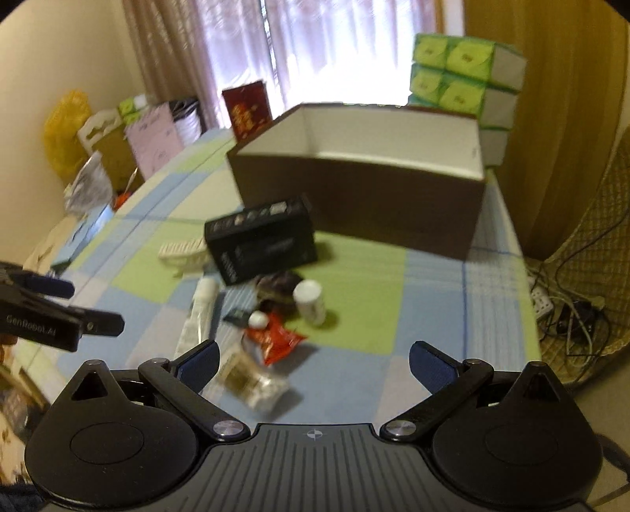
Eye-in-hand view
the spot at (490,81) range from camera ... 35cm
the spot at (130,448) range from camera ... 4cm
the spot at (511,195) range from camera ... 70cm
